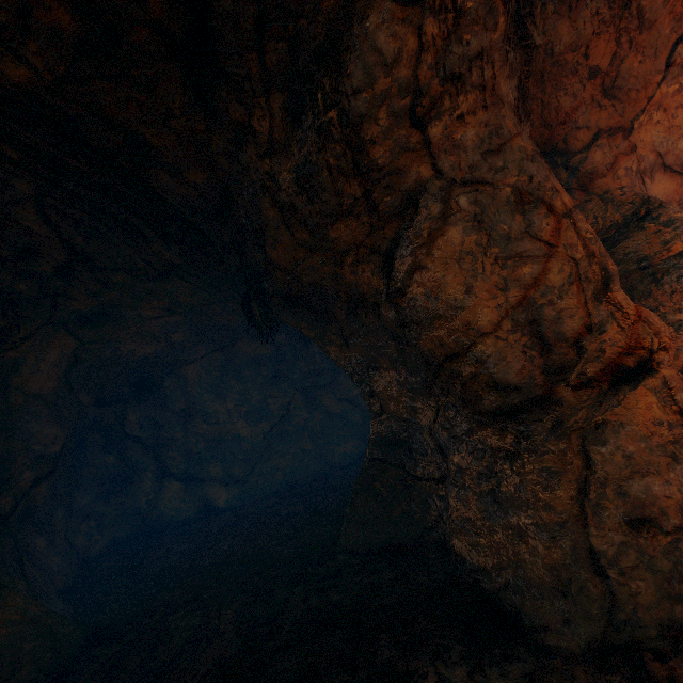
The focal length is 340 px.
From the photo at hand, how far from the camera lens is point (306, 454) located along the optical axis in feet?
30.7

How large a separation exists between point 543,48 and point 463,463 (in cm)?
393

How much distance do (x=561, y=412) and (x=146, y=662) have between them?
174 inches

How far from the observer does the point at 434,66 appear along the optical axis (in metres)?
2.36

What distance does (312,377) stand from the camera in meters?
10.8

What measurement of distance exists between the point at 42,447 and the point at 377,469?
6.09 m

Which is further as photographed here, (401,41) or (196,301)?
(196,301)

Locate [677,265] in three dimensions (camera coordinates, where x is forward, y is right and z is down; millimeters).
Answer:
(3127, 3073, -699)

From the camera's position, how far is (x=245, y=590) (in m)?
4.12

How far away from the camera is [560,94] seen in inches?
132

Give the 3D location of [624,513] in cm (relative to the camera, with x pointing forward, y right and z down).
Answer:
(216, 179, 109)

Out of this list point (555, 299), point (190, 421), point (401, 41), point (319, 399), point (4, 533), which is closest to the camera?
point (401, 41)

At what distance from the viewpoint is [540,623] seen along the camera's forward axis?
6.89ft

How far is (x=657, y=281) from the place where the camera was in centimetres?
318

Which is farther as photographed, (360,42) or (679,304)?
(679,304)

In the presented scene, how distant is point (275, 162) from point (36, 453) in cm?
671

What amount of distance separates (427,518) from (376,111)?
12.9 feet

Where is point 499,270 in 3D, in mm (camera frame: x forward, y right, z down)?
(2627, 1219, -546)

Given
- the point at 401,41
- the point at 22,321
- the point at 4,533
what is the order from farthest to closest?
the point at 4,533 → the point at 22,321 → the point at 401,41

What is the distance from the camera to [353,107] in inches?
94.6

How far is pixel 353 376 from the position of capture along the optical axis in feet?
17.2

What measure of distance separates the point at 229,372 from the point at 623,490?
8.97 m
